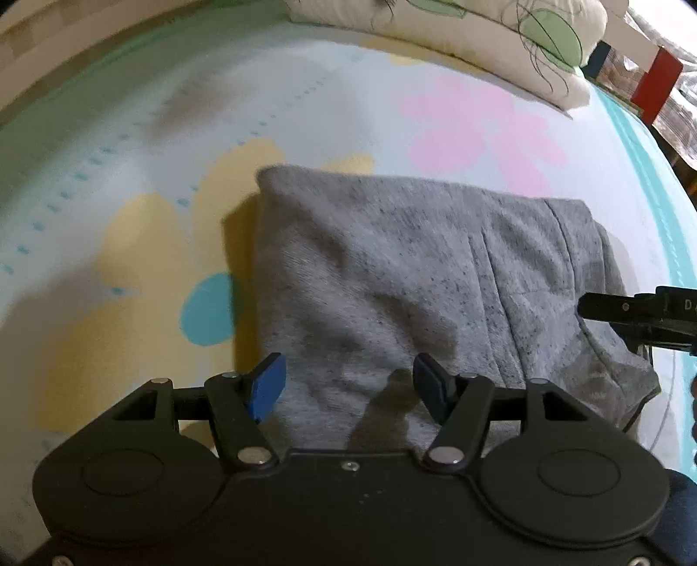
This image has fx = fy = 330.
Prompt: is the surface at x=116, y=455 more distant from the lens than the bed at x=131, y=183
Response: no

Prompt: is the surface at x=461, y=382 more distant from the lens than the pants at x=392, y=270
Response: no

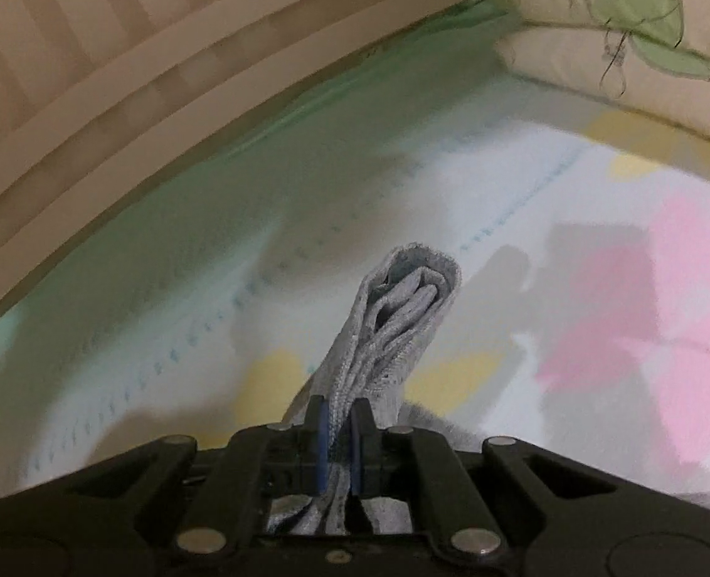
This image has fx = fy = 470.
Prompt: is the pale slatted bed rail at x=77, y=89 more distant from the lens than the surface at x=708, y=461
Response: yes

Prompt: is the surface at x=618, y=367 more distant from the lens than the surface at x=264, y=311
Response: no

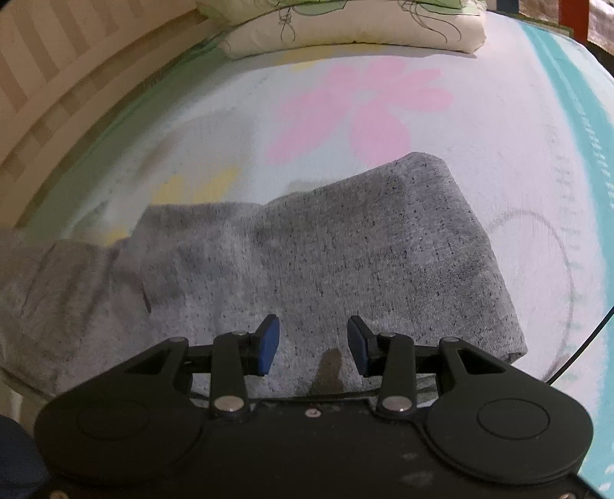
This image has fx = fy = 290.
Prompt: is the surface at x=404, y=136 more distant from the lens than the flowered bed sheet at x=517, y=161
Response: yes

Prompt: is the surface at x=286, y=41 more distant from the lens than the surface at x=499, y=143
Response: yes

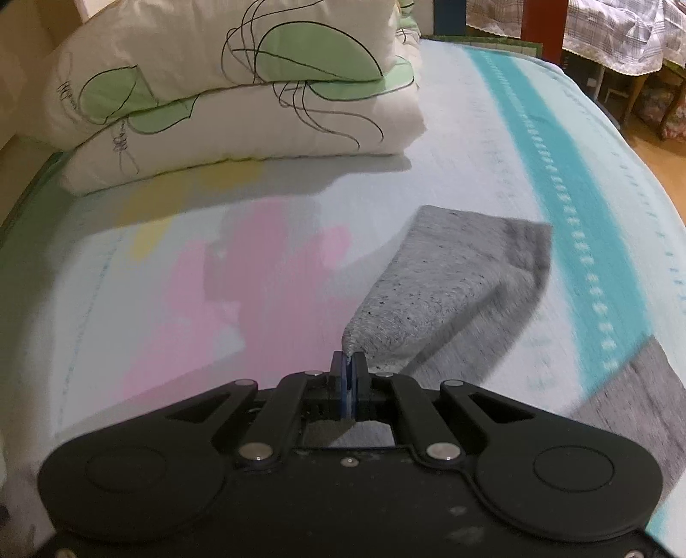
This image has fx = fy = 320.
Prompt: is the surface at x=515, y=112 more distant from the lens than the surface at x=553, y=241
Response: yes

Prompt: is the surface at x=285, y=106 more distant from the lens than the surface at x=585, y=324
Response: yes

